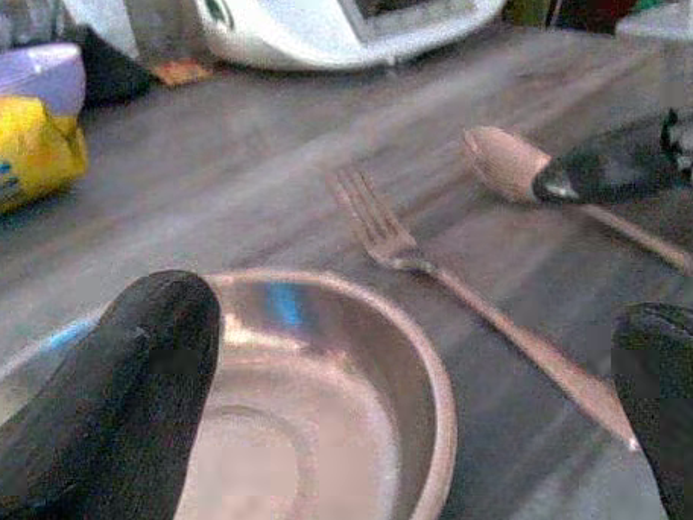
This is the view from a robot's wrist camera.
- Please compare pixel (512,60) and the steel bowl at (260,473) and say which is nearer to the camera.
[a] the steel bowl at (260,473)
[b] pixel (512,60)
- a
- Pixel (395,513) — depth?
[a] 8.7 cm
[b] 16.5 cm
- b
- what depth is pixel (408,405) at
[a] 3.8 cm
[b] 18.4 cm
[c] 10.9 cm
[d] 6.4 cm
- b
- Please tell me the depth of pixel (645,76) as seen from the camera.
[a] 143.8 cm
[b] 266.9 cm
[c] 41.8 cm
[d] 77.5 cm
- c
